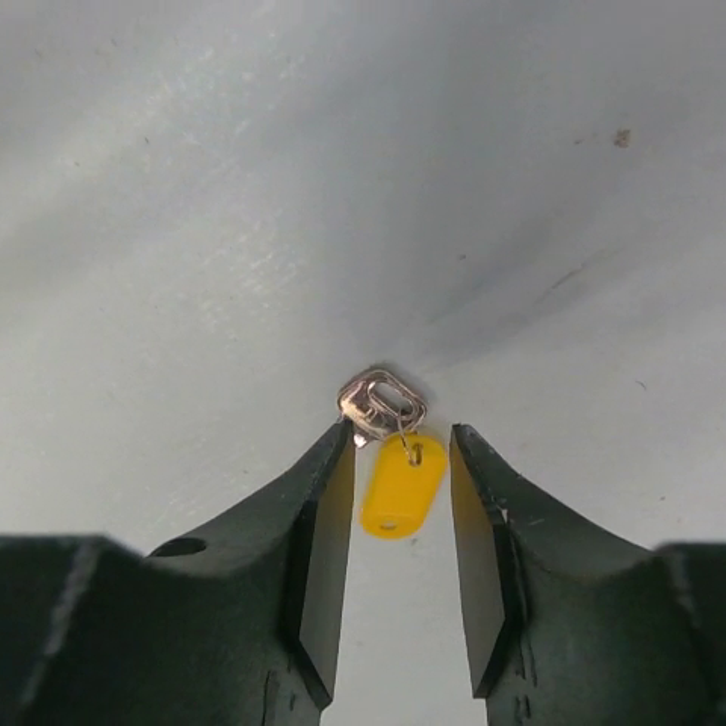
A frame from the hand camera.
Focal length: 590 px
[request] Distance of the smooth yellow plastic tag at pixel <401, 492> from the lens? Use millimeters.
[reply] 193 millimeters
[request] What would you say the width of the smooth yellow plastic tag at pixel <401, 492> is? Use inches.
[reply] 0.8 inches
